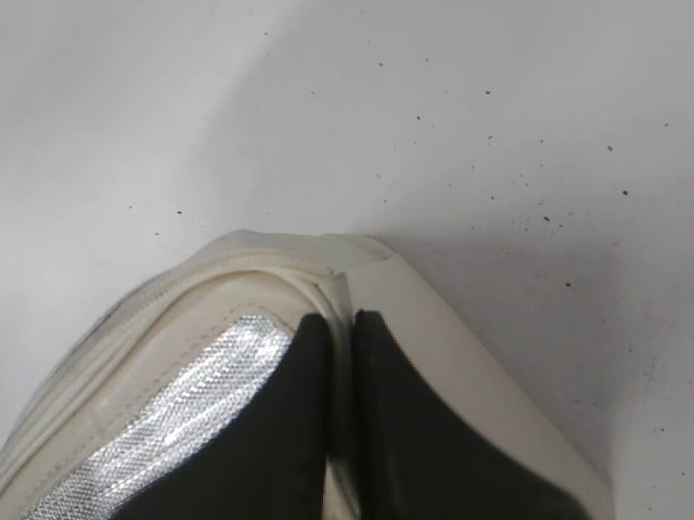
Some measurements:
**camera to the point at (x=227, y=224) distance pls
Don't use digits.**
ten inches

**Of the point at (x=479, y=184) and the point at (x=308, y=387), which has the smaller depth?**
the point at (x=308, y=387)

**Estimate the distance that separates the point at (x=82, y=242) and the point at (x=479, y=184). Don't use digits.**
eight inches

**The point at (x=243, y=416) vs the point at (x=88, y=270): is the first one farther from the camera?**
no

